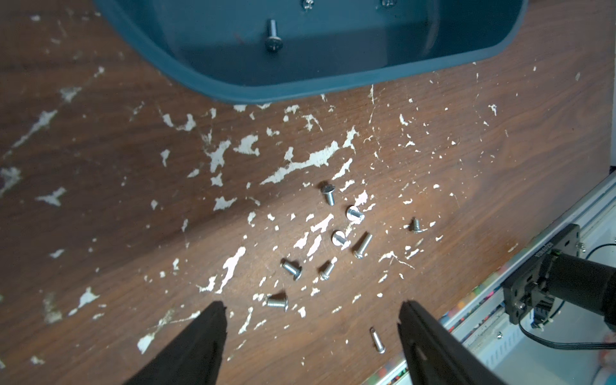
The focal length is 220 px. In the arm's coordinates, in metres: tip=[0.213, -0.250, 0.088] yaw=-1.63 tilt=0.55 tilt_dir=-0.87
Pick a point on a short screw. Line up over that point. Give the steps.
Short screw: at (373, 332)
Going straight down, the gripper lands at: (270, 250)
Gap right in the picture ≈ 0.102 m
Gap up in the picture ≈ -0.094 m
Picture right, in the arm's axes = (cos(yaw), sin(yaw)) = (cos(-1.63), sin(-1.63)) = (-0.059, -0.998)
Picture up, in the arm's axes = (-sin(yaw), cos(yaw)) = (0.998, -0.059)
Move = gap right × picture right + gap up × picture up = 0.102 × (-0.059, -0.998) + (-0.094) × (0.998, -0.059) = (-0.100, -0.096) m
New position = tip + move = (0.213, -0.250) + (-0.100, -0.096) = (0.113, -0.346) m
Distance to move = √((-0.100)² + (-0.096)²) = 0.139 m
Lined up before the move (within 0.02 m)? 0.139 ≥ 0.02, so no
